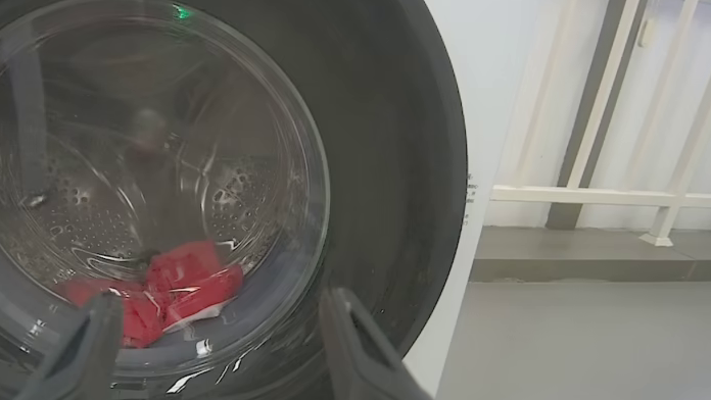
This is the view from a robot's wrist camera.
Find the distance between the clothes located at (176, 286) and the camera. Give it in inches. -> 18.6 inches.
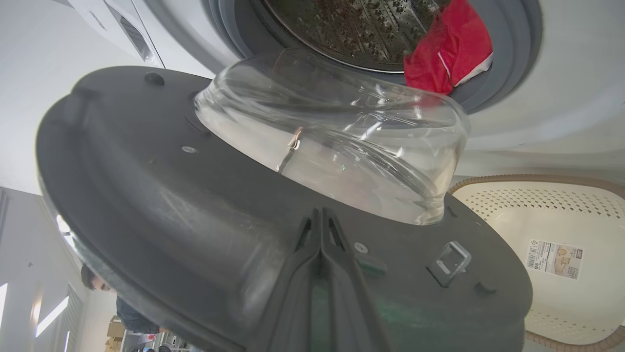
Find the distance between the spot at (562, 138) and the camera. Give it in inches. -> 11.8 inches.
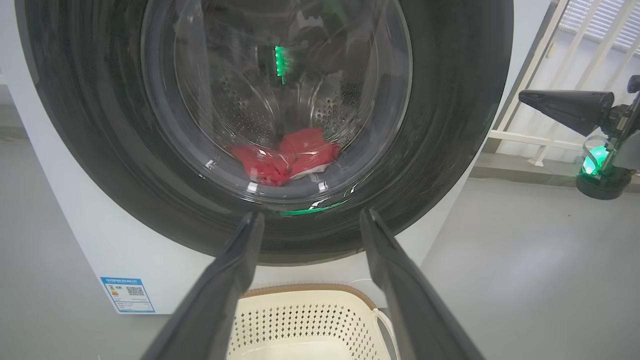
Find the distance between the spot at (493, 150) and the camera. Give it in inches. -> 63.9 inches.
